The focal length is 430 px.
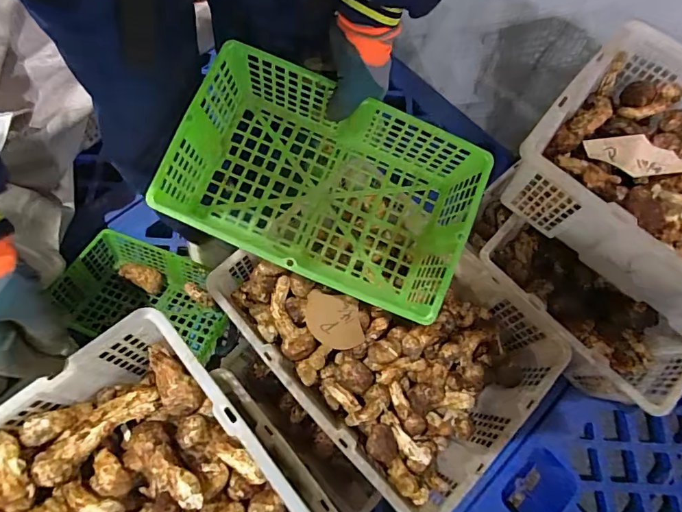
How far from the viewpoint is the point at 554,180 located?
2.045 ft

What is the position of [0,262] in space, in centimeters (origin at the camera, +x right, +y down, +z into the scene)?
(-27.0, 0.4, 34.1)

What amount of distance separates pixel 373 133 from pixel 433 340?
0.350 m

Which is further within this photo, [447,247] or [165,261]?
[165,261]

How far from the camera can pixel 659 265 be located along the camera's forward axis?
1.922 ft

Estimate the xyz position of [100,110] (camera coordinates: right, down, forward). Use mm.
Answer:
(-318, -193, 559)

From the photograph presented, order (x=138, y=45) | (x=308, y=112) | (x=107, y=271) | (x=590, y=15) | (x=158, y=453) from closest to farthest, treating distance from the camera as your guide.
(x=138, y=45) → (x=158, y=453) → (x=308, y=112) → (x=590, y=15) → (x=107, y=271)

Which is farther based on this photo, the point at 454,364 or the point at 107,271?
the point at 107,271

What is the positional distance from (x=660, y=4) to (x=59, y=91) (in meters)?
1.155

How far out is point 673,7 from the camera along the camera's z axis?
0.732 meters

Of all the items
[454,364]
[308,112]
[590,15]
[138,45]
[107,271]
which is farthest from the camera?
[107,271]

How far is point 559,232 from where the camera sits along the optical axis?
28.22 inches

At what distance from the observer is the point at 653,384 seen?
763mm

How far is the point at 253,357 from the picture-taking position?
0.901m

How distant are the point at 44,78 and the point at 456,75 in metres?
0.984

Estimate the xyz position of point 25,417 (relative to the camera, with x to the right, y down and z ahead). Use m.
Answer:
(-0.340, 0.172, 0.472)

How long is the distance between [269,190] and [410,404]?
1.309ft

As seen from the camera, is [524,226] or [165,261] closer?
[524,226]

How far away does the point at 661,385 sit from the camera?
2.377 feet

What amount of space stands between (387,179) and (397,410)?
0.364 m

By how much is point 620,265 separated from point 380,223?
1.240 ft

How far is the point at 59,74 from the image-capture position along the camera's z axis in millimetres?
866

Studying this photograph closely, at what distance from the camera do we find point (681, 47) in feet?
2.459
